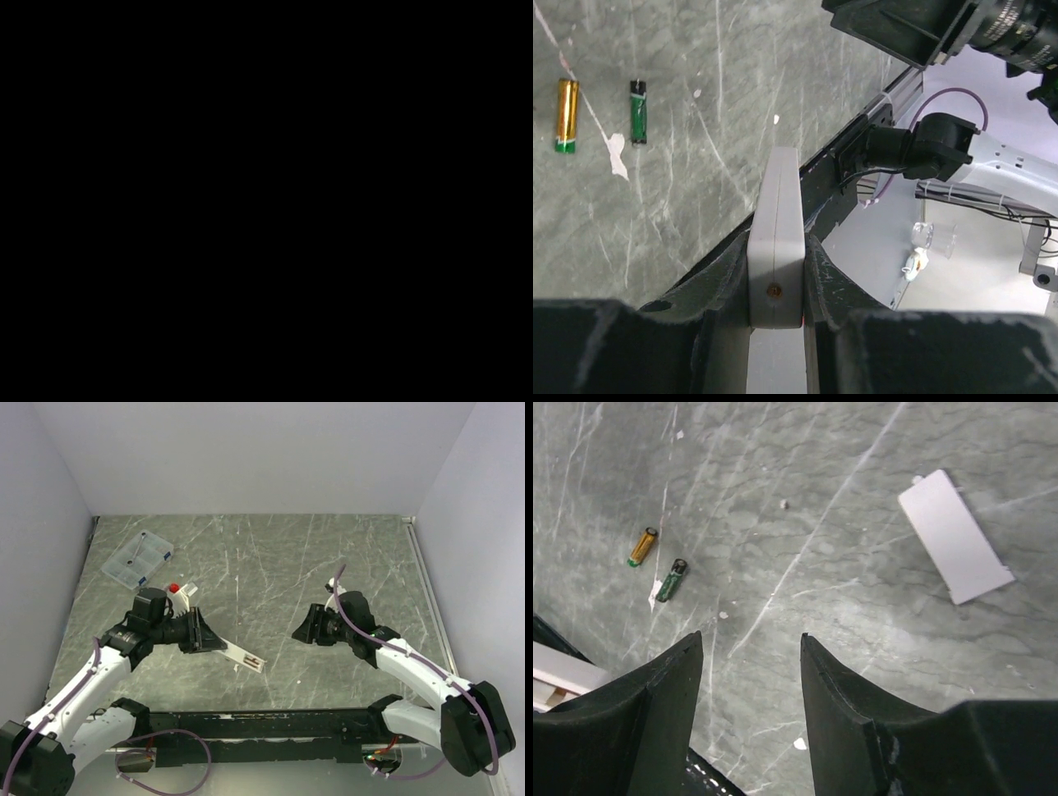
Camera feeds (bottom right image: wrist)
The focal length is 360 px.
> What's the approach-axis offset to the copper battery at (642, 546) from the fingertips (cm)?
14.8 centimetres
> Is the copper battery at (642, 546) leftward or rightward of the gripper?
Left
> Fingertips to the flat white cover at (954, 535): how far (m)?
0.110 metres
